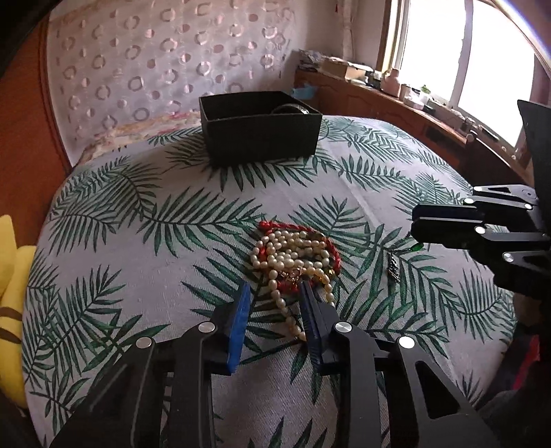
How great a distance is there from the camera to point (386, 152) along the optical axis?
289 millimetres

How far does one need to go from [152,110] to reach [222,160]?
197.4 centimetres

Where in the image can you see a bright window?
[458, 52]

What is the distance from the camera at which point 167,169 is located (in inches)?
8.46

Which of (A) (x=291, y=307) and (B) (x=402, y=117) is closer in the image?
(A) (x=291, y=307)

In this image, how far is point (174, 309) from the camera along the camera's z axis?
4.61 inches

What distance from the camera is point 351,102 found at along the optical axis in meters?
1.380

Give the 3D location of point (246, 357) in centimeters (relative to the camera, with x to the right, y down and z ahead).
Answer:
(-1.6, 6.9, 10.4)

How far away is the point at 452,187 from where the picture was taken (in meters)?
0.256

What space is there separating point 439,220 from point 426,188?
7.01 inches

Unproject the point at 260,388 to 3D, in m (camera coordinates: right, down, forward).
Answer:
(-0.008, 0.083, 0.092)

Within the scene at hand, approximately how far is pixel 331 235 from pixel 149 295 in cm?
14.4

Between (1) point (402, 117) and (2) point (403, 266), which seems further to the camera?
(1) point (402, 117)

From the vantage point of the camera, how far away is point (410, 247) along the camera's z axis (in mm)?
164

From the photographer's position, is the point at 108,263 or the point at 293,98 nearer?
the point at 108,263

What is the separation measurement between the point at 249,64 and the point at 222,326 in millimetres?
2215

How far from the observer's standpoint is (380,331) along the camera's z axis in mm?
116

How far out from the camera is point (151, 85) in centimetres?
129.1
